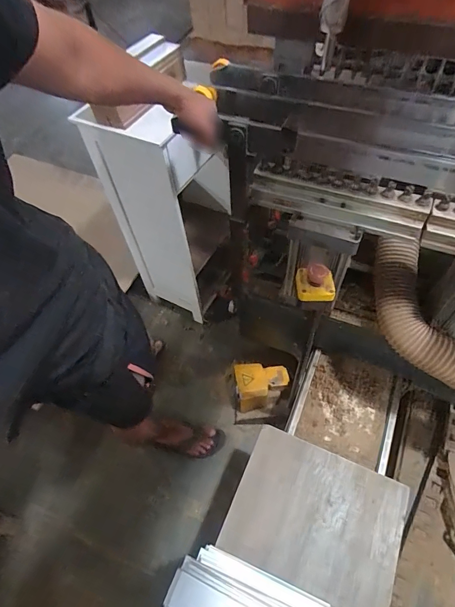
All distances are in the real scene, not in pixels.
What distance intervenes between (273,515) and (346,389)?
418 mm

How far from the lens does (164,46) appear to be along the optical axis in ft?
3.524

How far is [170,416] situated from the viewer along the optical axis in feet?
4.701

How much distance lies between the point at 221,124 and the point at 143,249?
0.790 meters

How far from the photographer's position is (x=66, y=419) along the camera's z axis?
1.371 metres

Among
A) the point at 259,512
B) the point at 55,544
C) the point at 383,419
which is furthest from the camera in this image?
the point at 55,544

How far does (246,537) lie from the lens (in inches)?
35.06

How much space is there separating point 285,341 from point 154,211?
62.0 cm

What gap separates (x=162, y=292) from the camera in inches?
64.22

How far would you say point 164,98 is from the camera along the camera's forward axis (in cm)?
58.7

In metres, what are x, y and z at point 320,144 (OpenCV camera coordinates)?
(0.168, -0.286, 0.654)

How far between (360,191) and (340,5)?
0.321m

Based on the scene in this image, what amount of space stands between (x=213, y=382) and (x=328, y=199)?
0.990 metres

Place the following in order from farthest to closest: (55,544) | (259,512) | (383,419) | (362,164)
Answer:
(55,544), (383,419), (259,512), (362,164)

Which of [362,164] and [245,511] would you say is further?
[245,511]

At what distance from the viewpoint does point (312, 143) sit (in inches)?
25.91

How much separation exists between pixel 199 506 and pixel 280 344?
0.607 m

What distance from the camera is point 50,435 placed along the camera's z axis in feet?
4.433

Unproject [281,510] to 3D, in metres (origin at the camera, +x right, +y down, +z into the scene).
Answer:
(0.138, 0.524, 0.924)

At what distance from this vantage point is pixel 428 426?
3.815 feet

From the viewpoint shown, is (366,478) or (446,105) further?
(366,478)

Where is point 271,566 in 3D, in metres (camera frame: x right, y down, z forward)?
(0.102, 0.614, 0.851)

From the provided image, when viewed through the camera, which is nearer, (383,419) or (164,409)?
(383,419)
